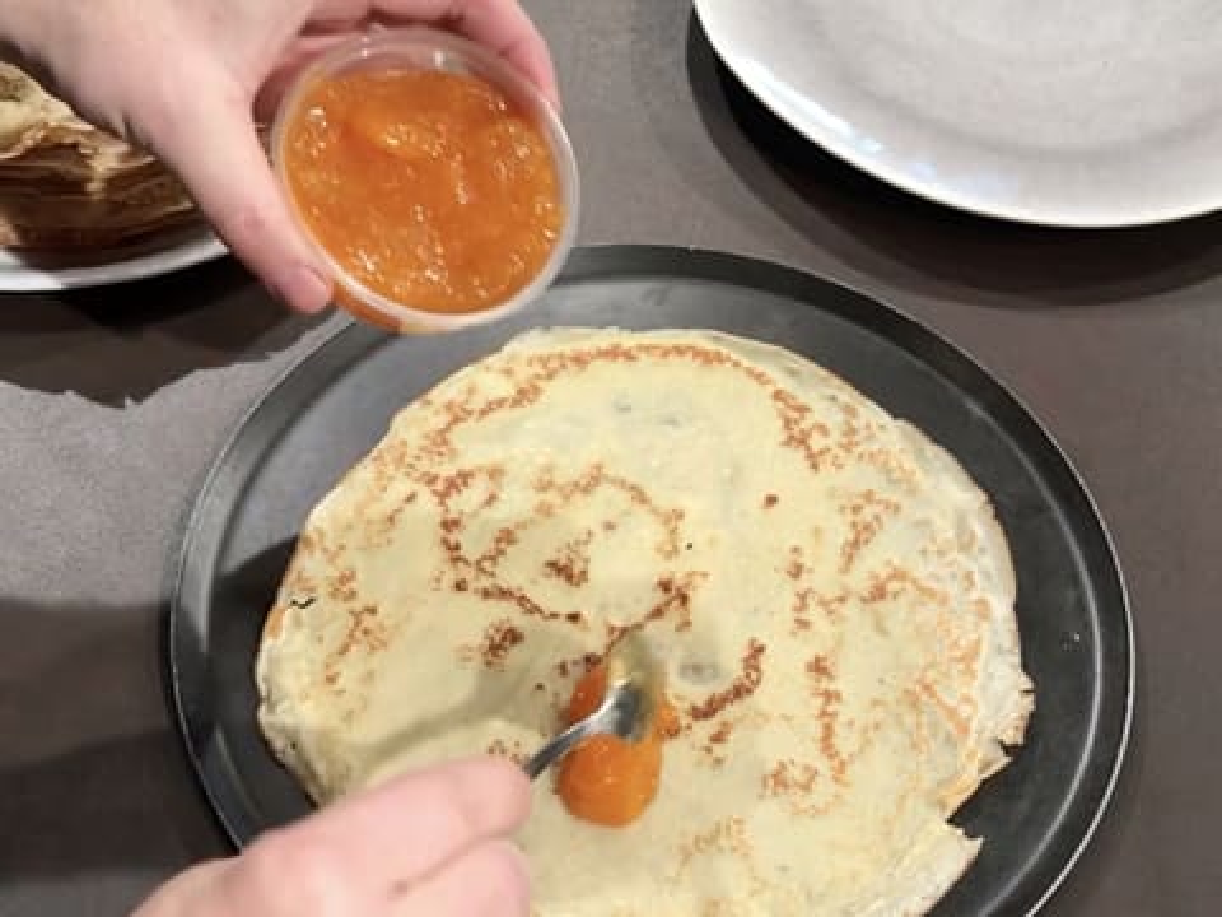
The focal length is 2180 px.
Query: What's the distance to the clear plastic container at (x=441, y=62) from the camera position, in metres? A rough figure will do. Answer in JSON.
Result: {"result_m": 0.57}
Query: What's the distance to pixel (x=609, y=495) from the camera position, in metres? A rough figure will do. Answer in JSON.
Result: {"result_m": 0.62}
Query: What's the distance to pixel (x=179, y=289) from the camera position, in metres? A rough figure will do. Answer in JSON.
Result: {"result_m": 0.68}
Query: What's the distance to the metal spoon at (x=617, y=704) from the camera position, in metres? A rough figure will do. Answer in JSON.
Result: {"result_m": 0.56}
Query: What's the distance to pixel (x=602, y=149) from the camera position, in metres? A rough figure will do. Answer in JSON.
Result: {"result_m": 0.73}
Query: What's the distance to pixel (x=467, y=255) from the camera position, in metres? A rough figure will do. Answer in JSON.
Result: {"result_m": 0.54}
